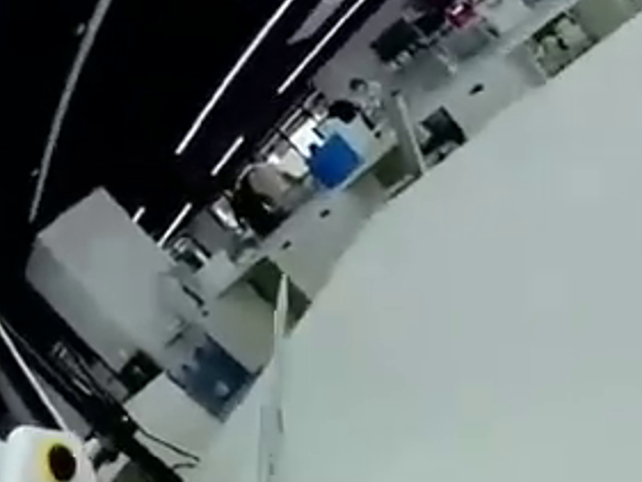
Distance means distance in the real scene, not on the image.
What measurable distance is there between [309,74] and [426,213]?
5.127m

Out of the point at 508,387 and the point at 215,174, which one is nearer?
the point at 508,387

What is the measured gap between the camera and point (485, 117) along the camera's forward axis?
2.114m

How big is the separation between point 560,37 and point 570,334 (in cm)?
433.8

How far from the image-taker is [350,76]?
5.374 meters

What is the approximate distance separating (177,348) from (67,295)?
1.236 metres

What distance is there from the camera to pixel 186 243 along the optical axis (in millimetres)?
5348

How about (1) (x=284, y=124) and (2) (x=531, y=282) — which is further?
(1) (x=284, y=124)

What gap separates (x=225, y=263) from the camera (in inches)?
150.27

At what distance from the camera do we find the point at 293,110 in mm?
5423

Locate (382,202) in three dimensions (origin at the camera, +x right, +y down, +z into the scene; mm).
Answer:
(364, -233, 2830)

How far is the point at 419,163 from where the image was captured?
200.5cm

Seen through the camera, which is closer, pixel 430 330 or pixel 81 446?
pixel 81 446

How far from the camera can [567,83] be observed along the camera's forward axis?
0.720 metres

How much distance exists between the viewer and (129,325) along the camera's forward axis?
13.108 ft

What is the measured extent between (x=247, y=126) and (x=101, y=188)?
181.9 centimetres

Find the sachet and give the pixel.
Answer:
(270,426)

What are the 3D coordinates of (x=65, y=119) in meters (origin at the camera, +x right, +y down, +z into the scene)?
(-2.035, -1.054, 3.449)
